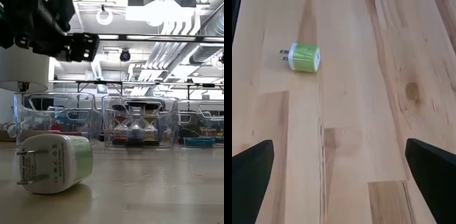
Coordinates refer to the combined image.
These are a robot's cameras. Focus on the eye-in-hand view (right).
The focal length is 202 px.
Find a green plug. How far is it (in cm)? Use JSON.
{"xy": [303, 56], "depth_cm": 25.2}
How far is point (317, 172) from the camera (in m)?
0.221
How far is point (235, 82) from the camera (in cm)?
28.2
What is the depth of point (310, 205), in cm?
20.8
